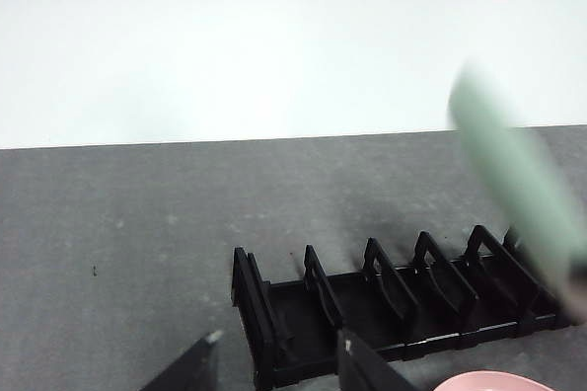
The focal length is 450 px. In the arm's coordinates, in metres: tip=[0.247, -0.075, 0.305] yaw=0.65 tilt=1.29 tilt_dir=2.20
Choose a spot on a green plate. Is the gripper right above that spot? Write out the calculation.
Green plate: pixel (518, 189)
Going straight down, the gripper lands: below the picture
Offset right in the picture ≈ 0.152 m
Offset up in the picture ≈ 0.164 m
Picture right, in the arm's axes = (cos(yaw), sin(yaw)) = (cos(0.65), sin(0.65)) = (0.796, 0.605)
Picture up, in the arm's axes = (-sin(yaw), cos(yaw)) = (-0.605, 0.796)
Move = offset right × picture right + offset up × picture up = 0.152 × (0.796, 0.605) + 0.164 × (-0.605, 0.796) = (0.022, 0.223) m
Goal = tip + move = (0.247, -0.075) + (0.022, 0.223) = (0.269, 0.148) m
Length of the move = √(0.022² + 0.223²) = 0.224 m
Lined up (within 0.02 m)? 0.224 ≥ 0.02, so no
